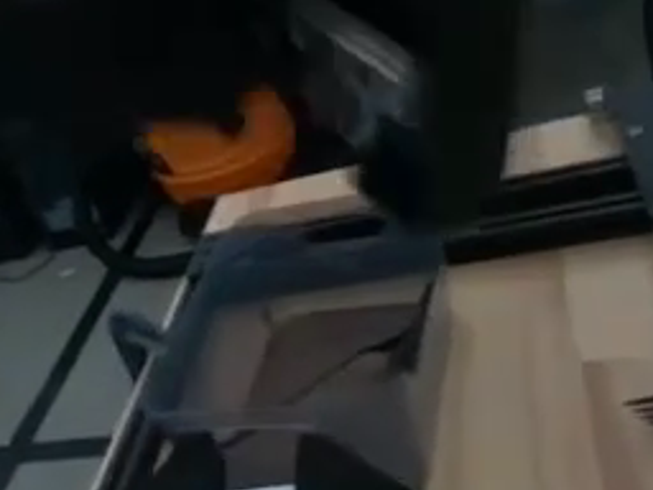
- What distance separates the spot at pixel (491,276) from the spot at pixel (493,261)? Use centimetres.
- 1.7 centimetres
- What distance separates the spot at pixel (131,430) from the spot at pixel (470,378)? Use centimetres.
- 20.5 centimetres
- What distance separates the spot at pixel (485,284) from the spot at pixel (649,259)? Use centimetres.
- 9.5 centimetres
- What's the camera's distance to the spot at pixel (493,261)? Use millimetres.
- 575 millimetres
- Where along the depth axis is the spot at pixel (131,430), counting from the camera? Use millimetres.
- 495 millimetres
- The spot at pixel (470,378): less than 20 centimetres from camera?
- No
